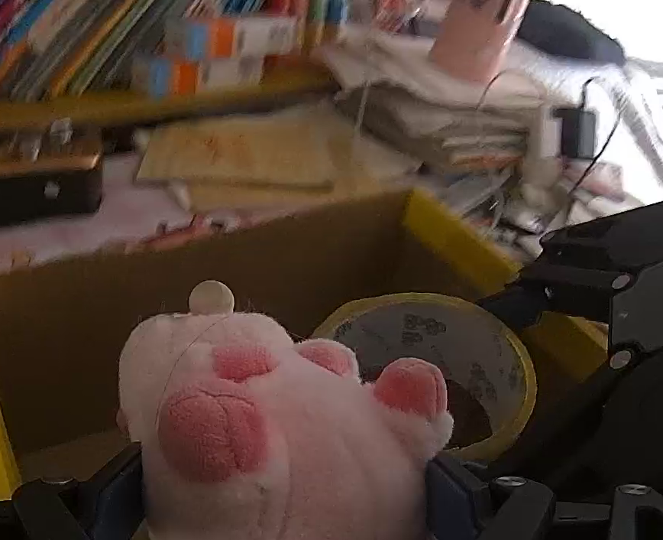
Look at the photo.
Compare the depth of the spot at x=488, y=20 and the spot at x=85, y=495. Which is farther?
Answer:
the spot at x=488, y=20
Is the spot at x=287, y=249 nearer to the point the photo was taken from than the spot at x=50, y=187?
Answer:
yes
Depth of the spot at x=360, y=270 from the viewer? (in cm)
Answer:
around 31.7 cm
Say whether the spot at x=339, y=458 sits closer to the lens than the spot at x=337, y=180 does.
Answer:
yes
Compute the norm of the vector from the spot at x=50, y=187 to the spot at x=488, y=20. (in cm)
Answer:
around 48.3 cm
